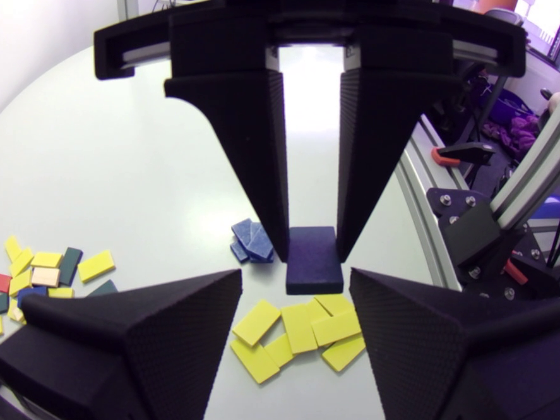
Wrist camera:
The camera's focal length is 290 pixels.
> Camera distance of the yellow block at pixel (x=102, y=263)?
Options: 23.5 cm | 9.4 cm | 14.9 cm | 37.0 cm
23.5 cm
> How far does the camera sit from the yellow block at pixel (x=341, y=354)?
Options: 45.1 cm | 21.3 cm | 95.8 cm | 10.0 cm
21.3 cm
